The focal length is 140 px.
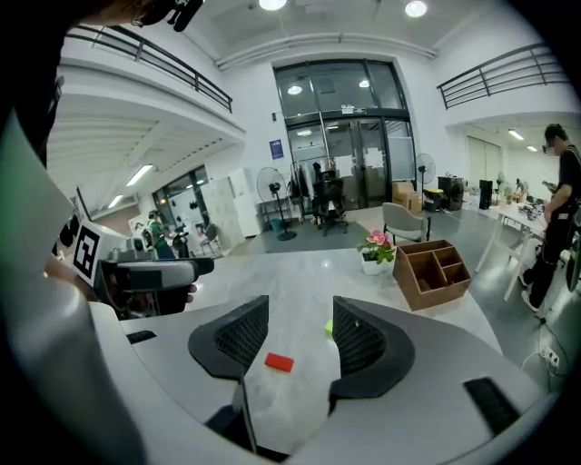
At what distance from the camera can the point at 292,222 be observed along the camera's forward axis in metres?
3.657

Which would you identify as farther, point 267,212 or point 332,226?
point 267,212

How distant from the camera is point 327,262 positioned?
576 mm

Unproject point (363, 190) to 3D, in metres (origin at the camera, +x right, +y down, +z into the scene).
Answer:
(1.780, -1.122, 3.483)

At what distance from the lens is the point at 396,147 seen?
2962 mm

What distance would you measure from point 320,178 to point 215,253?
10.437 ft

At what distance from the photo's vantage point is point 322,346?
26.8cm

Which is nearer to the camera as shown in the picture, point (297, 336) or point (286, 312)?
point (297, 336)

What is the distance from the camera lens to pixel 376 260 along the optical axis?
435mm

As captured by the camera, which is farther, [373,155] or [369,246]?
[373,155]

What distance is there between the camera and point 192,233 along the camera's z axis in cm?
370.9

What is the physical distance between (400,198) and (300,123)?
10.350 feet

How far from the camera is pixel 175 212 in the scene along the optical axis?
410.7 centimetres

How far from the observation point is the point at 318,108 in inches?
111.07

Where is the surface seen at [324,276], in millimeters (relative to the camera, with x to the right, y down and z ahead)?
(98, 171, 499)

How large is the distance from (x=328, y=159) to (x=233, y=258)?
10.963 ft

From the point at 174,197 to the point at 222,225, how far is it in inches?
106.34

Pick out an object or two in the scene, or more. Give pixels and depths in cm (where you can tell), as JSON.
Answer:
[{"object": "red block", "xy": [279, 361]}, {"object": "green block", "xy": [329, 326], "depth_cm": 29.0}]
